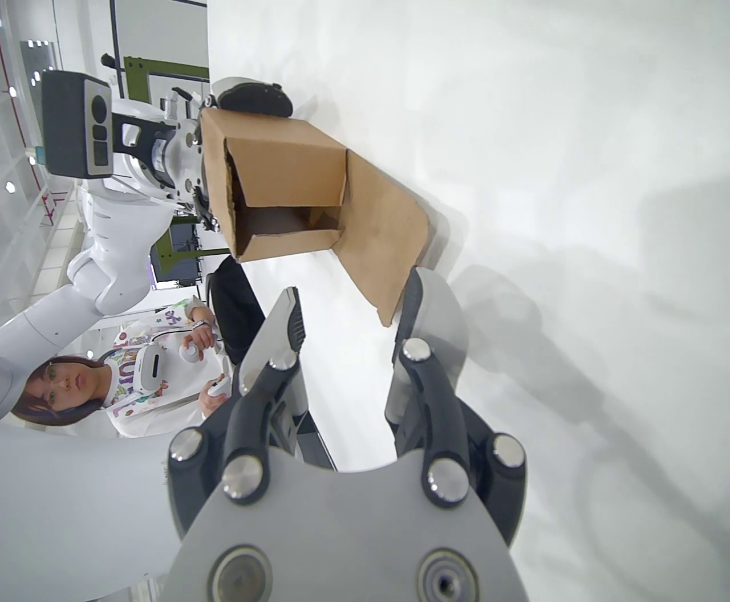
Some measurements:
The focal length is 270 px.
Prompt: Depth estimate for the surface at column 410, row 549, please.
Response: Roughly 4.8 centimeters

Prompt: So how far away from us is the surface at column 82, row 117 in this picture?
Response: Roughly 15.3 centimeters

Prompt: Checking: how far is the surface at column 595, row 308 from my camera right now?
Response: Roughly 8.9 centimeters

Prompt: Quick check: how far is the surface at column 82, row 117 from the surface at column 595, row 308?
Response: Roughly 28.4 centimeters

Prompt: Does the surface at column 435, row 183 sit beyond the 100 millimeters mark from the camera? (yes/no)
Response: Yes

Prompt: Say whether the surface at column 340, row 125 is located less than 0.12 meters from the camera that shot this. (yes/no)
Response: No

